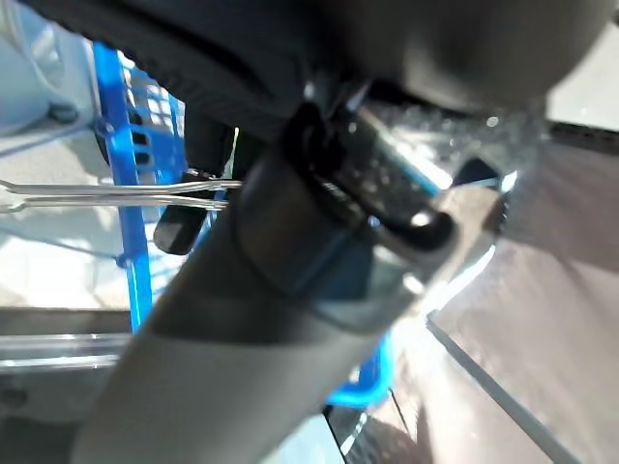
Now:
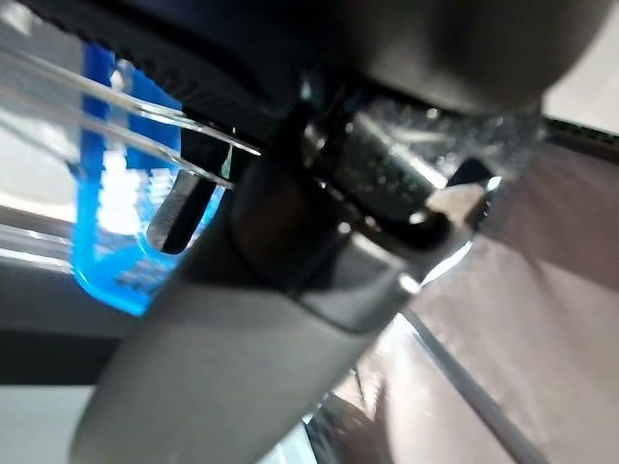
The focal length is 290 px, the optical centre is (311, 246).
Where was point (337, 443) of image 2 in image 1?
out of view
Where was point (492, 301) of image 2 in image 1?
[526, 311]
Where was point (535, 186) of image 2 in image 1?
[554, 184]
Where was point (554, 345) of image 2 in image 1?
[600, 357]
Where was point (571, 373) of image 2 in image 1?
out of view
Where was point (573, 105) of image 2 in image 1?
[580, 109]
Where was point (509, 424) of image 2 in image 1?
[560, 447]
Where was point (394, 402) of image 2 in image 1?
[435, 424]
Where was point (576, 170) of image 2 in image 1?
[598, 166]
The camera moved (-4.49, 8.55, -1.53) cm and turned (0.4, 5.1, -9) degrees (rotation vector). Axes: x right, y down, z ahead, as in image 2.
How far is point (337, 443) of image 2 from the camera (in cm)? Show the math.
In image 1: out of view, so can't triangulate
Depth ≈ 91.2 cm
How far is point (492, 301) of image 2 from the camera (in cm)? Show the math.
In image 1: (526, 311)
Lens distortion: small
Corrected for the turn = (526, 311) rotated by (-0.4, -5.1, 9) degrees = (477, 338)
Disparity in y = 338 - 301 = 37 px
Pixels from centre = 338 - 246 = 92 px
Depth = (focal length * move down - pixels from centre * move ahead) / disparity = (290 * 8.55 - 92 * (-1.53)) / 37 = (2479.5 - (-140.76)) / 37 = 2620.26 / 37 = 70.8 cm
